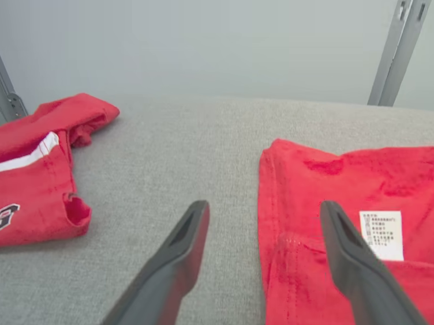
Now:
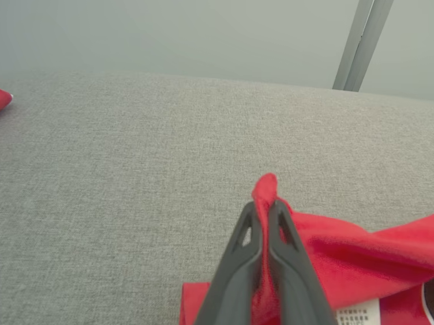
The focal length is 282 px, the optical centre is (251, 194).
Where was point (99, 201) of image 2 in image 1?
[194, 178]
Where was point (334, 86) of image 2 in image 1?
[369, 102]
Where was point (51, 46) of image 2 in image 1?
[126, 77]
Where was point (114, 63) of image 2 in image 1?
[176, 90]
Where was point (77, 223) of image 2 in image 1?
[181, 191]
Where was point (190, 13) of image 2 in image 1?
[241, 47]
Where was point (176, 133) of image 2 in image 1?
[242, 136]
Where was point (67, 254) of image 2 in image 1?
[178, 209]
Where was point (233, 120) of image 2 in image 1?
[284, 127]
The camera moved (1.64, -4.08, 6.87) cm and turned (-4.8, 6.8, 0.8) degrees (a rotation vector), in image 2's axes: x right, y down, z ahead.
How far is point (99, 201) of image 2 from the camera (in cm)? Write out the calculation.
In image 1: (194, 178)
Lens distortion: small
With the camera's turn undone = (194, 178) rotated by (4.8, -6.8, -0.8) degrees = (157, 154)
Disparity in x = 157 - 99 = 58 px
Pixels from centre = 157 - 251 = -94 px
Depth = (focal length * move right - pixels from centre * move ahead) / disparity = (282 * 1.64 - (-94) * 6.87) / 58 = (462.48 - (-645.78)) / 58 = 1108.26 / 58 = 19.1 cm
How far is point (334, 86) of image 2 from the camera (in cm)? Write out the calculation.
In image 1: (369, 102)
Lens distortion: small
With the camera's turn undone = (369, 102) rotated by (4.8, -6.8, -0.8) degrees = (333, 78)
Disparity in y = 78 - 86 = -8 px, too small to triangulate
Depth by eye ~ 69.5 cm
